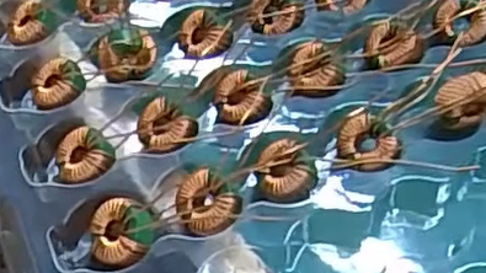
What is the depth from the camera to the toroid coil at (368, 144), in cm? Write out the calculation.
Opposite edges: (334, 145), (402, 145)
Physical size parallel to the image plane ≈ 2.4 cm
Size in pixels = 402 - 334 = 68 px
Focal length ≈ 760 px
Distance = focal length · physical size / size in pixels = 760 · 2.4 / 68 = 26.8 cm
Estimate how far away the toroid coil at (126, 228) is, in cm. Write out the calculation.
Opposite edges: (119, 196), (119, 270)
Physical size parallel to the image plane ≈ 2.5 cm
Size in pixels = 270 - 196 = 74 px
Distance = focal length · physical size / size in pixels = 760 · 2.5 / 74 = 25.7 cm
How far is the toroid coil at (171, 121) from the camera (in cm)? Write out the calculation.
Opposite edges: (136, 125), (198, 125)
Physical size parallel to the image plane ≈ 2.3 cm
Size in pixels = 198 - 136 = 62 px
Distance = focal length · physical size / size in pixels = 760 · 2.3 / 62 = 28.2 cm
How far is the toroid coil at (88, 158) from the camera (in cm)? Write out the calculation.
Opposite edges: (53, 156), (115, 156)
Physical size parallel to the image plane ≈ 2.3 cm
Size in pixels = 115 - 53 = 62 px
Distance = focal length · physical size / size in pixels = 760 · 2.3 / 62 = 28.2 cm
